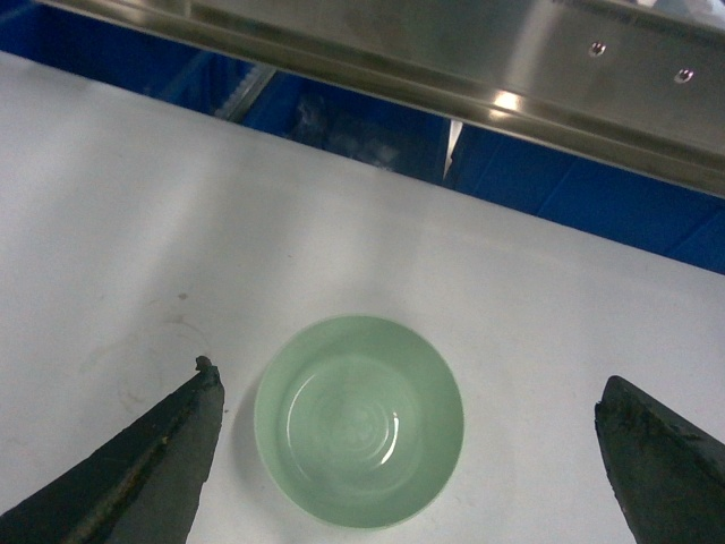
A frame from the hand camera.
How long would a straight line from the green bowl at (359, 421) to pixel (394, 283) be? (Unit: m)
approx. 0.108 m

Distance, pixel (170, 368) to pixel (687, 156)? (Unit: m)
approx. 0.383 m

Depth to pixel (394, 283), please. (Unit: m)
approx. 0.349 m

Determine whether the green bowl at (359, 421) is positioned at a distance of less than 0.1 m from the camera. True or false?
false

